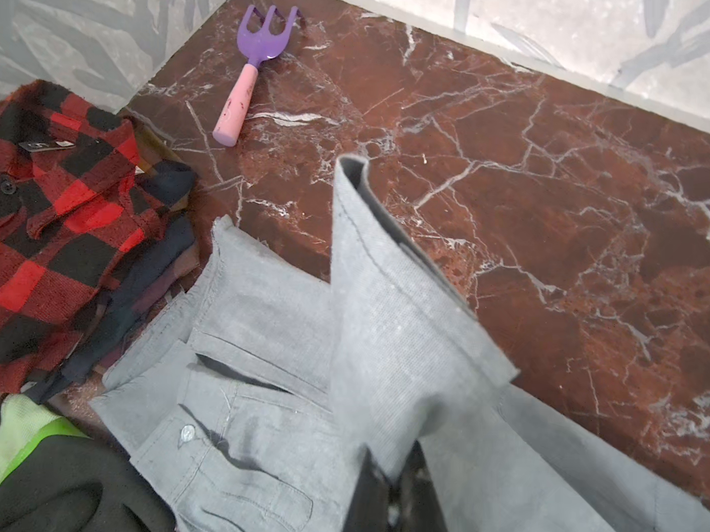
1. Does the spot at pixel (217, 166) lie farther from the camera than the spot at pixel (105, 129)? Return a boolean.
True
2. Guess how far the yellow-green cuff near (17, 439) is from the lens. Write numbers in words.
Three hundred fifty-four millimetres.
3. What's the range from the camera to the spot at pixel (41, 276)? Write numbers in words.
Three hundred eight millimetres.
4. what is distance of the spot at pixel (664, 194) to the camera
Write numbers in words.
Two hundred ninety-five millimetres.
